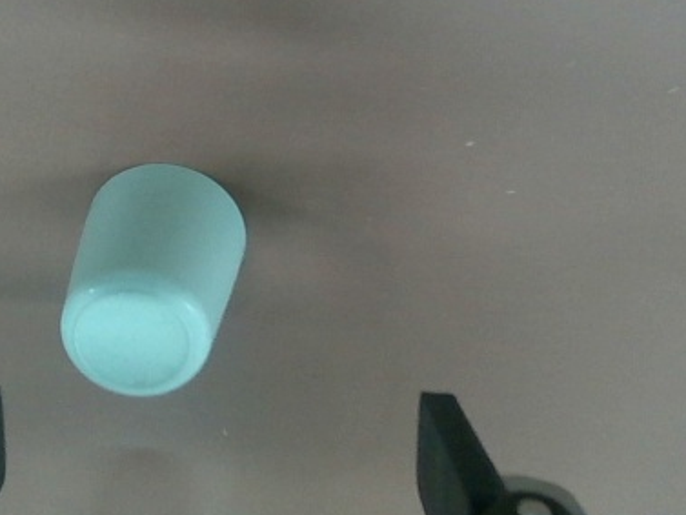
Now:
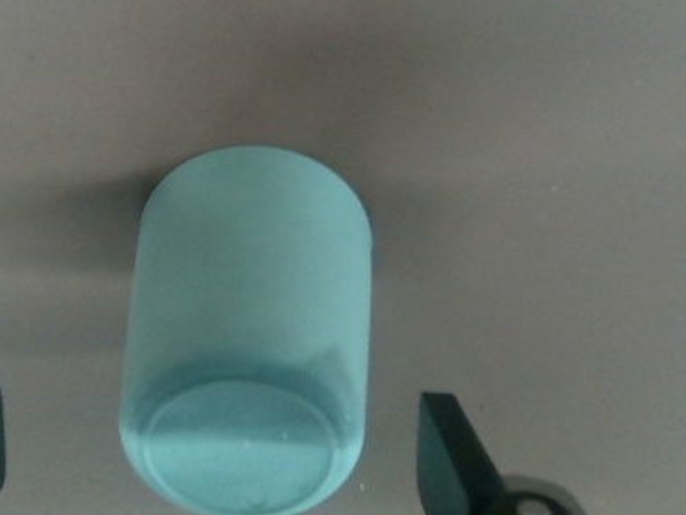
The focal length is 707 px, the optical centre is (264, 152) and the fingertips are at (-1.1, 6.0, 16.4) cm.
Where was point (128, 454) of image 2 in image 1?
[62, 333]
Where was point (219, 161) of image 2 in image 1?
[149, 172]
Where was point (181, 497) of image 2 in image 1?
[90, 369]
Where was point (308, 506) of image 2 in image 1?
[171, 388]
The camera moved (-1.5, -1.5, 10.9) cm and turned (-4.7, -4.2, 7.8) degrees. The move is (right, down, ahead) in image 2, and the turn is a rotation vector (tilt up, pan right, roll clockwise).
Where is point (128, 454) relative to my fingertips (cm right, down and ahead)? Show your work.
In image 1: (62, 333)
Lens distortion: small
Corrected for the turn = (62, 333) rotated by (4.7, 4.2, -7.8) degrees = (142, 291)
Disparity in y = 291 - 454 = -163 px
Pixels from centre = 291 - 152 = 139 px
Depth = (focal length * move down - pixels from centre * move ahead) / disparity = (707 * (-1.5) - 139 * 10.9) / (-163) = (-1060.5 - 1515.1) / (-163) = -2575.6 / (-163) = 15.8 cm
Right of the camera = (x - centre x) * depth / focal length = (128 - 264) * 15.8 / 707 = -3.0 cm
Down from the camera = (y - centre y) * depth / focal length = (454 - 152) * 15.8 / 707 = 6.7 cm
Offset = (right, down, depth) - fingertips = (-3.0, 6.7, 15.8) - (-1.1, 6.0, 16.4) = (-1.9, 0.7, -0.6) cm
Between the fingers? maybe
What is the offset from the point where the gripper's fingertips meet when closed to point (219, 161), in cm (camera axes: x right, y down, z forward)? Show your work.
In image 1: (149, 172)
Lens distortion: small
Corrected for the turn = (149, 172) rotated by (4.7, 4.2, -7.8) degrees = (201, 126)
Disparity in y = 126 - 161 = -35 px
Pixels from centre = 126 - 152 = -26 px
Depth = (focal length * move down - pixels from centre * move ahead) / disparity = (707 * (-1.5) - (-26) * 10.9) / (-35) = (-1060.5 - (-283.4)) / (-35) = -777.1 / (-35) = 22.2 cm
Right of the camera = (x - centre x) * depth / focal length = (219 - 264) * 22.2 / 707 = -1.4 cm
Down from the camera = (y - centre y) * depth / focal length = (161 - 152) * 22.2 / 707 = 0.3 cm
Offset = (right, down, depth) - fingertips = (-1.4, 0.3, 22.2) - (-1.1, 6.0, 16.4) = (-0.3, -5.7, 5.8) cm
Between the fingers? no
